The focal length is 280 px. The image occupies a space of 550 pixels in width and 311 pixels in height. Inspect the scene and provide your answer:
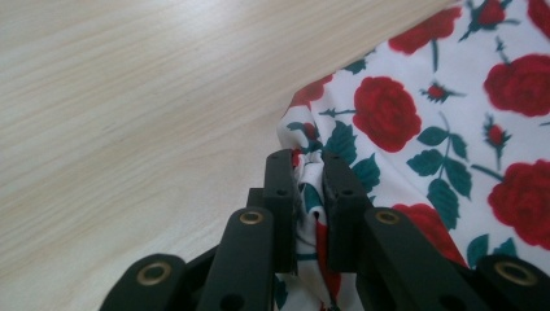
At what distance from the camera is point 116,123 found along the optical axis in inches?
5.52

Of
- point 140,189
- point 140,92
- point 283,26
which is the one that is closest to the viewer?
point 140,189

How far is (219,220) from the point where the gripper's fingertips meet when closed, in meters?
0.04

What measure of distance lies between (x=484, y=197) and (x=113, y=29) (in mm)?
205

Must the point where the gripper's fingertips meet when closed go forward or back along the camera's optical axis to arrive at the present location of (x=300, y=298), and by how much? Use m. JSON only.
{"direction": "back", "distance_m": 0.036}

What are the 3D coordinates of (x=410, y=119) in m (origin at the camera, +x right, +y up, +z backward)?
(0.054, 0.014, -0.112)

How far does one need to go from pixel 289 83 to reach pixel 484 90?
9.1 cm

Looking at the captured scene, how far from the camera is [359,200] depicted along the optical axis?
70 millimetres

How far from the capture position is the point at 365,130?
103 millimetres

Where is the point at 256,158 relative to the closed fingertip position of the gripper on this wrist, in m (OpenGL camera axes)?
(-0.019, 0.006, -0.020)

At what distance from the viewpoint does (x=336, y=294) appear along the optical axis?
71mm

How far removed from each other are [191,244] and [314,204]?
0.211 ft

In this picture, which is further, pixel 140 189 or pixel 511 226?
pixel 140 189

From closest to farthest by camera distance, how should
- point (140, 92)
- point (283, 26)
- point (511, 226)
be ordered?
point (511, 226)
point (140, 92)
point (283, 26)

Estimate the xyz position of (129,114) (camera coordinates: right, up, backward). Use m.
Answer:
(-0.074, 0.021, -0.143)

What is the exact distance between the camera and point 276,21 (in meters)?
0.17

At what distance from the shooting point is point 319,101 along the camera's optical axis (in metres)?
0.11

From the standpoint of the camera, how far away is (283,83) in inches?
5.97

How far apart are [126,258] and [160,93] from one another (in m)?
0.08

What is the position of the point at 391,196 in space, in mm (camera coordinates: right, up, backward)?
(37, -13, -90)

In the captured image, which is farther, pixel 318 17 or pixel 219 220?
pixel 318 17

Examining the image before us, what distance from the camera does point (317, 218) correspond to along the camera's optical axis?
3.09 inches

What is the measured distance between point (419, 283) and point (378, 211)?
21 mm

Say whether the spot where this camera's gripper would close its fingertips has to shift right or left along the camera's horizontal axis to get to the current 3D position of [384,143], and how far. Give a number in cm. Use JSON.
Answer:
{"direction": "right", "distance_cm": 3.1}

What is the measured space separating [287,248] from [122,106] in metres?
0.12

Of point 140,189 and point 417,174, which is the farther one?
point 140,189

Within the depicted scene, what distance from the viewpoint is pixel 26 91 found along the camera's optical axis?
147mm
